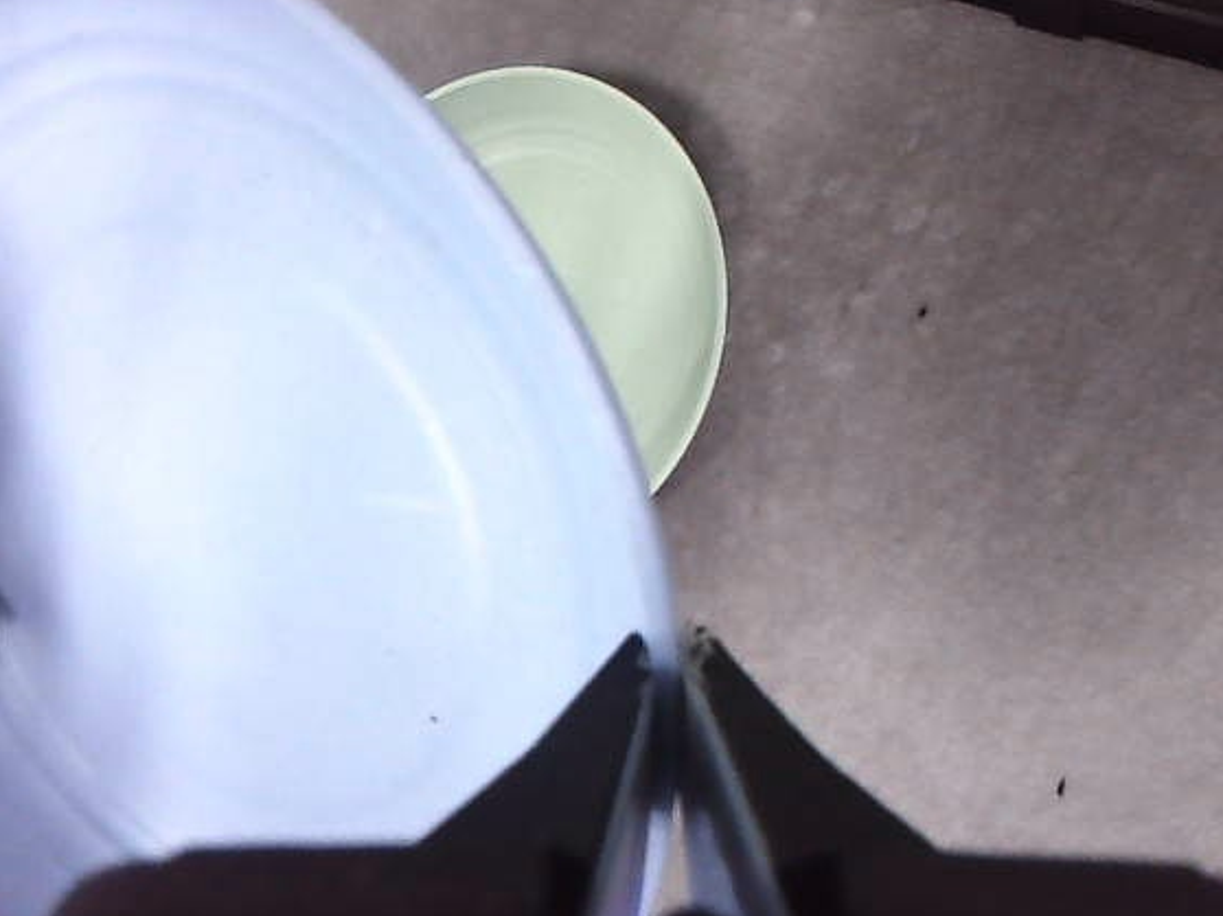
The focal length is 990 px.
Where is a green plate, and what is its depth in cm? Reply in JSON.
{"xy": [601, 185], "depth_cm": 40.1}
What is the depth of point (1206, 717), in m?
0.311
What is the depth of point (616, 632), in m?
0.146
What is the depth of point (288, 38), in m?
0.134
